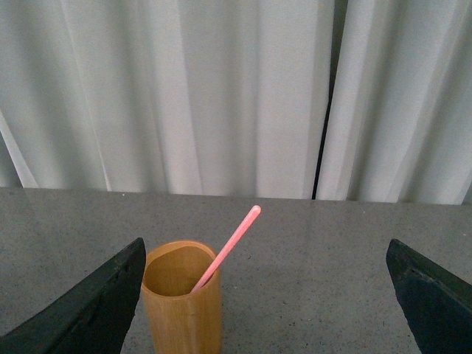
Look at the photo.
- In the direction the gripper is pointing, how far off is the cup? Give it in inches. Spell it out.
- four inches
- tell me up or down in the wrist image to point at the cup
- down
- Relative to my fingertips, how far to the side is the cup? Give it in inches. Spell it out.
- left by two inches
